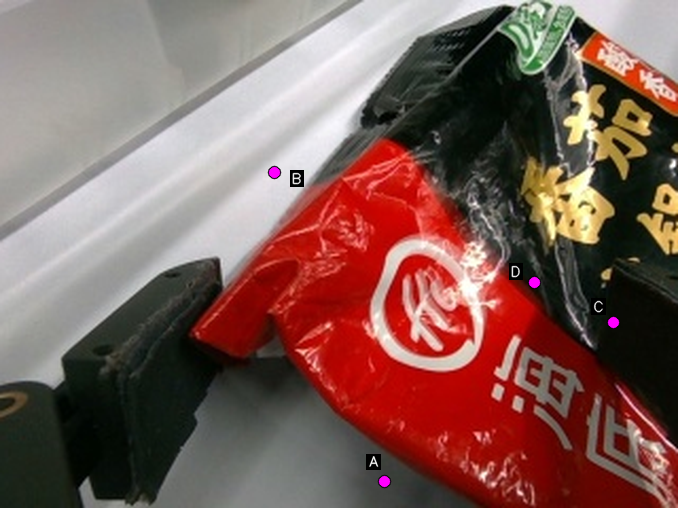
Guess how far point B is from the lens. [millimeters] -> 131
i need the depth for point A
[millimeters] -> 97
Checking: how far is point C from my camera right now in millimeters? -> 80
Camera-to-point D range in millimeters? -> 99
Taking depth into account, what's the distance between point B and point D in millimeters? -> 75
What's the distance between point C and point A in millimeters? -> 57
